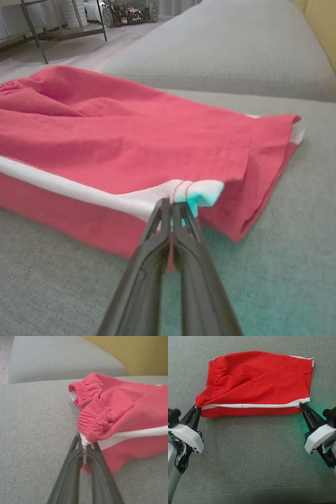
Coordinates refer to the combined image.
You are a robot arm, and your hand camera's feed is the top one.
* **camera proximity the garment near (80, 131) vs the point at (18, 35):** garment near (80, 131)
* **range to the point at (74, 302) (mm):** 122
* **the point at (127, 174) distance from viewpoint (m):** 0.16
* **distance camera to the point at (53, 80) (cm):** 26
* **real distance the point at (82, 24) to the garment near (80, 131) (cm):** 345
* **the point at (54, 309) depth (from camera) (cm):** 12
